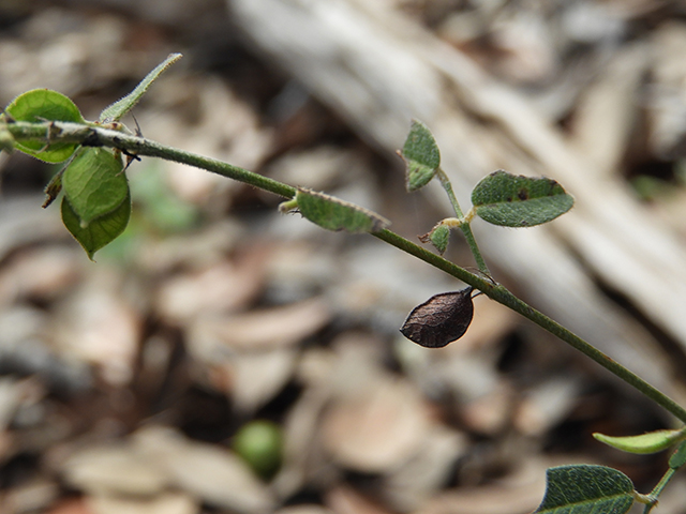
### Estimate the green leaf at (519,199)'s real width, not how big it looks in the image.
5 mm

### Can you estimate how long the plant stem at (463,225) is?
12 mm

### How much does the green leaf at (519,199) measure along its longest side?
10 mm

